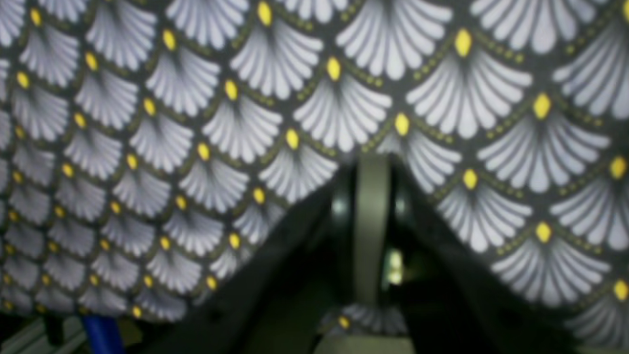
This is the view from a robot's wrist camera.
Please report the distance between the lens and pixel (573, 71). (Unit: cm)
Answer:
9
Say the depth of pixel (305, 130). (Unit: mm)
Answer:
128
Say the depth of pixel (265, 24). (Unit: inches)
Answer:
5
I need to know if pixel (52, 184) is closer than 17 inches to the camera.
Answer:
yes
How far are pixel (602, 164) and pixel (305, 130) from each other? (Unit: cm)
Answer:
9
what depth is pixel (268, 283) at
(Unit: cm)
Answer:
7
